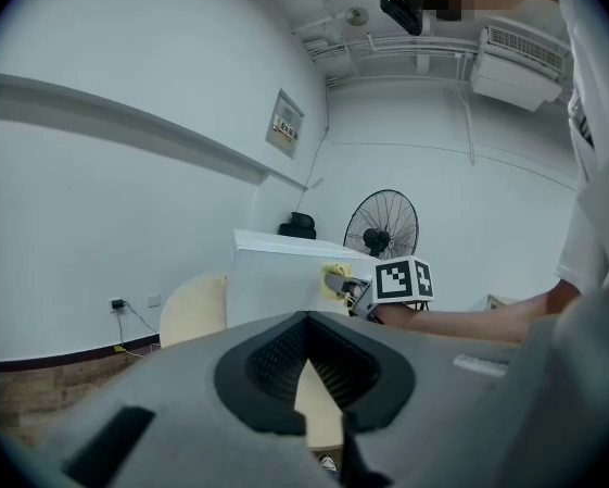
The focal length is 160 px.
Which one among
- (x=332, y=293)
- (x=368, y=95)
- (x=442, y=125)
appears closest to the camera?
(x=332, y=293)

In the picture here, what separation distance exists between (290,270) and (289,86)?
5.699 feet

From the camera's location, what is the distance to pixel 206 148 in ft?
3.056

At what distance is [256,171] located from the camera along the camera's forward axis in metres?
1.367

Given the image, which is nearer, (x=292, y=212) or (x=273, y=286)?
(x=273, y=286)

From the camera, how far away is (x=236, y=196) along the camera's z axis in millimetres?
1272

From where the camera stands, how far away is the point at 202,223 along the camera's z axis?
42.71 inches

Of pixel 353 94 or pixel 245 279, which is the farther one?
pixel 353 94

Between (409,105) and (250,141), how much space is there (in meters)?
1.845

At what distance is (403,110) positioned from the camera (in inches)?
53.98

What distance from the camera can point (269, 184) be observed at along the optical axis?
4.753 ft

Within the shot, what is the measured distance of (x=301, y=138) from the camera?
155.3 cm

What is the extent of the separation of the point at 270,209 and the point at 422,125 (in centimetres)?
190.6

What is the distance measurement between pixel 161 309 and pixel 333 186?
2.023 meters

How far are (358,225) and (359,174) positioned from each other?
83.0cm

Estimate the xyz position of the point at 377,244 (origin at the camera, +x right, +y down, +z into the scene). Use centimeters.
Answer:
(55.8, 0.4, 119.7)

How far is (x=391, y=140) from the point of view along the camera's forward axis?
1.497 metres

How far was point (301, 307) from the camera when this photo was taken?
419 millimetres

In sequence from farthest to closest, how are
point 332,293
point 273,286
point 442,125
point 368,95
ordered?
point 368,95 > point 442,125 > point 273,286 > point 332,293

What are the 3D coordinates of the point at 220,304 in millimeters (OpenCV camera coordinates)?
(-288, 214, 519)

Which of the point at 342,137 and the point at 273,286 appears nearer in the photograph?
the point at 273,286

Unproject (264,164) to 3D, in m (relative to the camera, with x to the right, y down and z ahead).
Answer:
(-0.336, -0.659, 1.252)

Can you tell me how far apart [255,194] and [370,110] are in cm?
171.7
